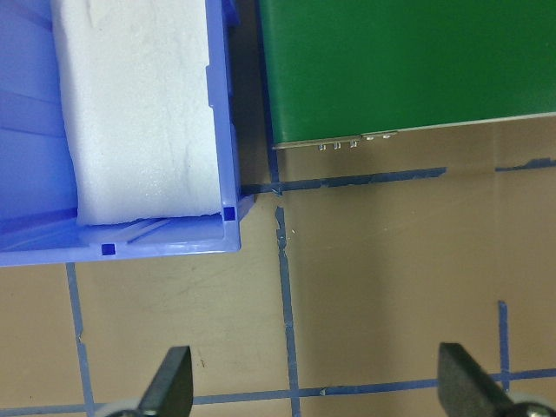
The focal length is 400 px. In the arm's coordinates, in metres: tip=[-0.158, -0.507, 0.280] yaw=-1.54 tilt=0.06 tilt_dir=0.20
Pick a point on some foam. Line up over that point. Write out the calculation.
Foam: at (134, 56)
Spot straight below the gripper: (296, 247)
Offset right in the image ≈ -0.157 m
Offset up in the image ≈ 0.199 m
Image right, in the arm's axes = (cos(yaw), sin(yaw)) = (cos(-1.54), sin(-1.54)) = (0.031, -1.000)
Image up, in the arm's axes = (-sin(yaw), cos(yaw)) = (1.000, 0.031)
Move = offset right × image right + offset up × image up = -0.157 × (0.031, -1.000) + 0.199 × (1.000, 0.031) = (0.194, 0.163) m
Target = tip + move = (-0.158, -0.507) + (0.194, 0.163) = (0.036, -0.344) m
Length of the move = √(0.194² + 0.163²) = 0.253 m
Lined up before the move (within 0.02 m)? 0.253 ≥ 0.02, so no
